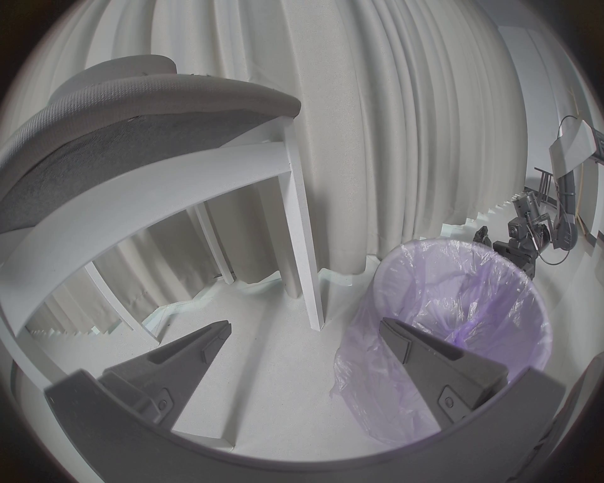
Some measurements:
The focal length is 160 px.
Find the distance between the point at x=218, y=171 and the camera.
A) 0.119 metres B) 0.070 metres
A
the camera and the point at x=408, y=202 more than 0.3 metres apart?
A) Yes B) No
A
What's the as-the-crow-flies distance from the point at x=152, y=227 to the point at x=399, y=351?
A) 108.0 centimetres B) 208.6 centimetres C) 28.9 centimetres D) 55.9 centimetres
D
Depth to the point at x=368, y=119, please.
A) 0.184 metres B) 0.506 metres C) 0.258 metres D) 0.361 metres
D
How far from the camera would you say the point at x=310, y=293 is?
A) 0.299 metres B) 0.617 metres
A
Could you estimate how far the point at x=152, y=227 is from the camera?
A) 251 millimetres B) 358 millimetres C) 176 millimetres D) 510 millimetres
B
